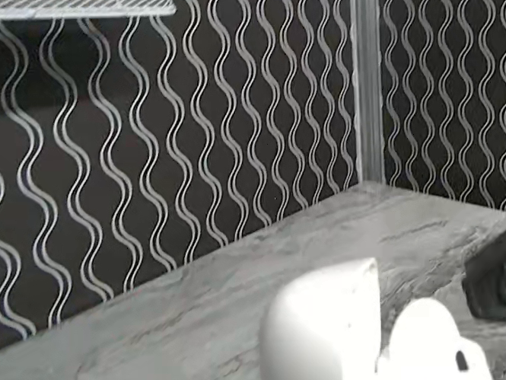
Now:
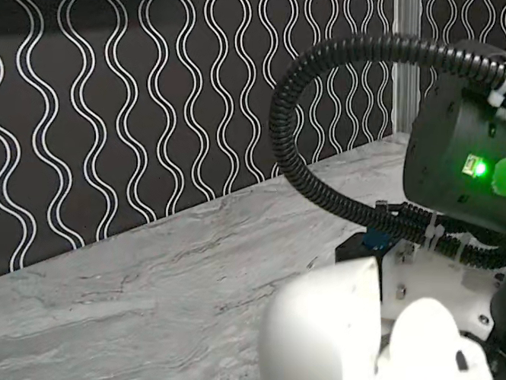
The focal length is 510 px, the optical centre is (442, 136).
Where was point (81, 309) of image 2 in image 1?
out of view
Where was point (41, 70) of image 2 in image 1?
out of view
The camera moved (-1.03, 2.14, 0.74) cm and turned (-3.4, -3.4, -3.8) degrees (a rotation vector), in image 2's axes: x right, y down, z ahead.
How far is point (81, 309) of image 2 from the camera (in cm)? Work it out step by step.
In image 1: out of view, so can't triangulate
Depth ≈ 46.2 cm
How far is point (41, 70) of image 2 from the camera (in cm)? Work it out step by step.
In image 1: out of view, so can't triangulate
Depth ≈ 53.9 cm
